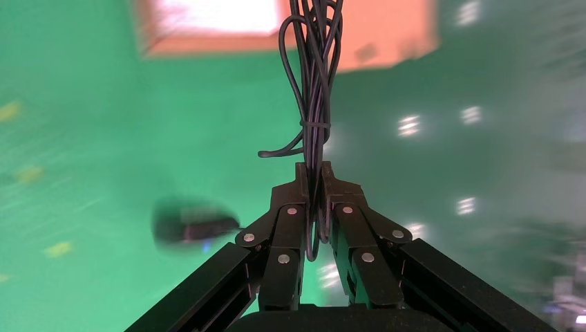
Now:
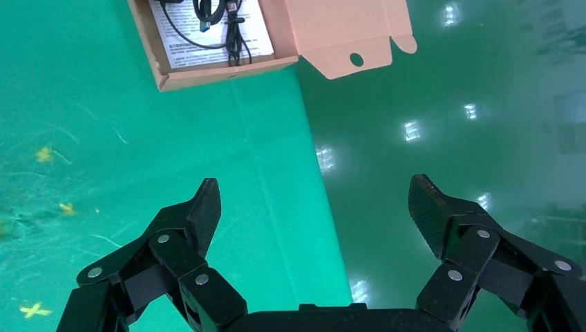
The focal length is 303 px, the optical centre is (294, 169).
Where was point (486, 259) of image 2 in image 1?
on the gripper
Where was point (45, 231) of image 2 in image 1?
[4, 195]
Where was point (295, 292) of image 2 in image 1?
hidden
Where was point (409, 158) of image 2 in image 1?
[403, 155]
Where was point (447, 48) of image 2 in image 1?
[461, 45]
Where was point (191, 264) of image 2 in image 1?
on the gripper
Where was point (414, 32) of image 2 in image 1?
[430, 23]
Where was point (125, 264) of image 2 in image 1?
on the gripper
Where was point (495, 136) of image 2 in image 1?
[491, 143]
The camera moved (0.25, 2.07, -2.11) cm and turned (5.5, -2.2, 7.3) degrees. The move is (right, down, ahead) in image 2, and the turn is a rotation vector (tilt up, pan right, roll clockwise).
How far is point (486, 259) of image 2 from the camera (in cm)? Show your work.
In image 1: it moves with the camera, so can't triangulate
Estimated depth ≈ 8.7 cm
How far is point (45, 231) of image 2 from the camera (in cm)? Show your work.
In image 1: (4, 195)
Lens distortion: small
Corrected for the turn = (4, 195) rotated by (-5.5, 2.2, -7.3) degrees = (28, 259)
Parallax in y = 259 - 231 = 28 px
Pixels from centre = 259 - 169 = 90 px
Depth = (focal length · move down - pixels from centre · move ahead) / parallax = (303 · 2.07 - 90 · (-2.11)) / 28 = (627.21 - (-189.9)) / 28 = 817.11 / 28 = 29.2 cm
